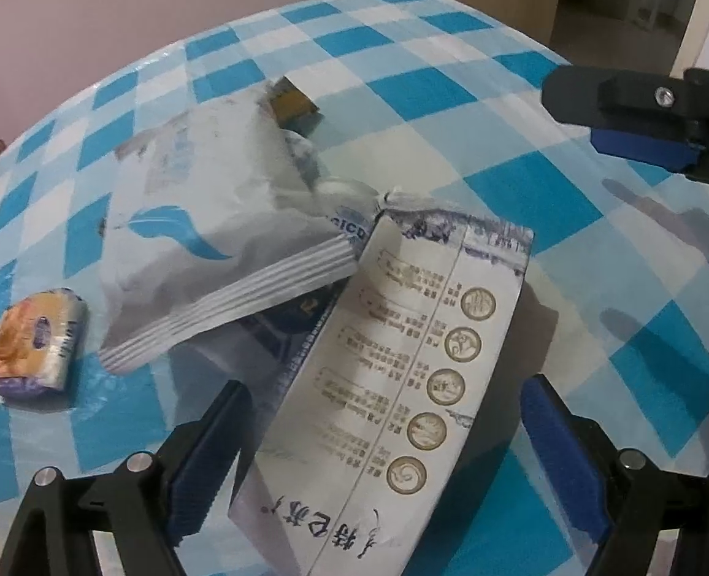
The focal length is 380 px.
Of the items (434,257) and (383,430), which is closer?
(383,430)

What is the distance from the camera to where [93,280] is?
0.17m

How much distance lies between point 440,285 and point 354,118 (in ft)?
0.47

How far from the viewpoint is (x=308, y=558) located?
0.285 feet

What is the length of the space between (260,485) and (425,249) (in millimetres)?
92

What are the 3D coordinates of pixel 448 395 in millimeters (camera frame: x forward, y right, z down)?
(104, 27, 32)

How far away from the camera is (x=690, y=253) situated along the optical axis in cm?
14.7

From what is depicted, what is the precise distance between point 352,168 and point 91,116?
11.62 inches

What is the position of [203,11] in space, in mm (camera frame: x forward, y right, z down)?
(980, -558, -959)

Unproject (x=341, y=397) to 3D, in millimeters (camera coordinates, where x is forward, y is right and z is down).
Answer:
(107, -4, 32)

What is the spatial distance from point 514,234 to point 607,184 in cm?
11.1

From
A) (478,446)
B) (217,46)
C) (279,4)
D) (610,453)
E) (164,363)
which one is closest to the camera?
(610,453)

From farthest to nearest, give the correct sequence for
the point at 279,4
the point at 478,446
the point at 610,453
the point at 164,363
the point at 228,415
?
the point at 279,4 > the point at 164,363 > the point at 478,446 > the point at 228,415 > the point at 610,453

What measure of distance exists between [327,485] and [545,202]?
0.16 meters

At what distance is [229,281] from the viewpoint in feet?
0.36

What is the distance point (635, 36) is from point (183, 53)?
3312 millimetres

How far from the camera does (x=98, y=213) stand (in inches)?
7.82

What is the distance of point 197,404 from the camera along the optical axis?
0.14 m

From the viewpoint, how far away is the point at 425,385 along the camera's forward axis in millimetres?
107

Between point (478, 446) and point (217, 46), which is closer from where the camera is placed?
point (478, 446)

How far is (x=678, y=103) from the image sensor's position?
0.06 meters

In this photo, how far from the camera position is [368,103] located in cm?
22.3
